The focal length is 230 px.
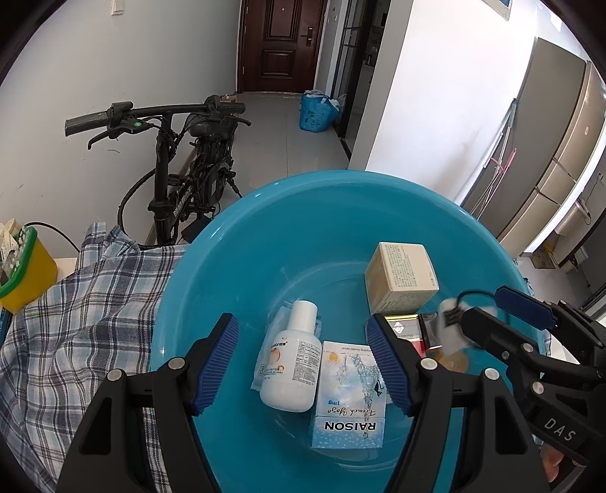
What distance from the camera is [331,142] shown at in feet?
6.78

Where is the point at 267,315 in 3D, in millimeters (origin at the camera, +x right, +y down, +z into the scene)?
(-34, 58, 220)

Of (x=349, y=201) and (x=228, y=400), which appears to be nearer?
(x=228, y=400)

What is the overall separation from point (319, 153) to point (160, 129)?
5.557 ft

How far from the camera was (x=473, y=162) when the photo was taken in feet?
4.12

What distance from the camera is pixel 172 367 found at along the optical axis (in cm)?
6.6

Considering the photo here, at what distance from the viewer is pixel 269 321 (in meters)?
0.22

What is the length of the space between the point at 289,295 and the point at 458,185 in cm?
180.5

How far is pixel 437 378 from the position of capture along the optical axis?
0.205 feet

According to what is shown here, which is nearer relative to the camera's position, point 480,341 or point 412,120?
point 480,341

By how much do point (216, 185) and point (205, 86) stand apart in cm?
141.2

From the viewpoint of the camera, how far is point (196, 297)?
14.3 centimetres

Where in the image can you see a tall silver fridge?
(557, 151)

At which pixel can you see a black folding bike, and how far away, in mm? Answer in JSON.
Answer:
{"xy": [181, 167], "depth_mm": 1480}

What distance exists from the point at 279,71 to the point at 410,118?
9.343 feet

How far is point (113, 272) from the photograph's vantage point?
21.4cm

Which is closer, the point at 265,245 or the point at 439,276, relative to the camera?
the point at 265,245

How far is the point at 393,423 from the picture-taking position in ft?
0.56

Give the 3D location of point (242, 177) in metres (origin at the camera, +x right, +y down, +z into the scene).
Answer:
(-0.437, -0.567, 1.572)
